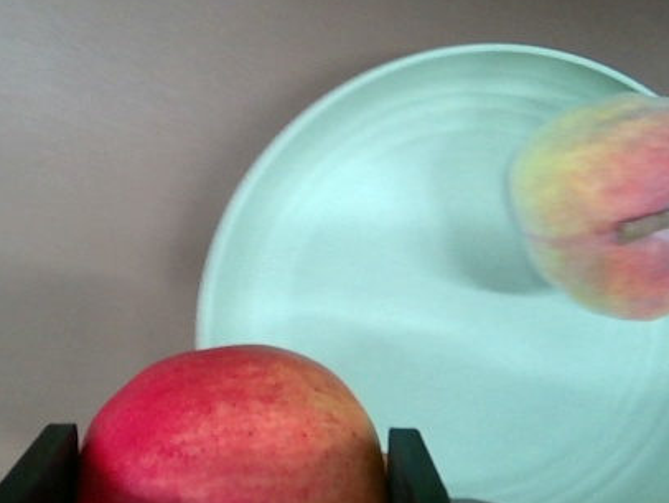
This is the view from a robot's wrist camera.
1. how about the green plate near (407,314), is it farther than 0.1 metres from the camera
True or false?
True.
2. how about the red fruit near (229,477), is it farther than 0.1 metres from the camera
True or false?
True.
3. how about the peach near (631,223), is it farther than 0.09 metres from the camera
True or false?
True.
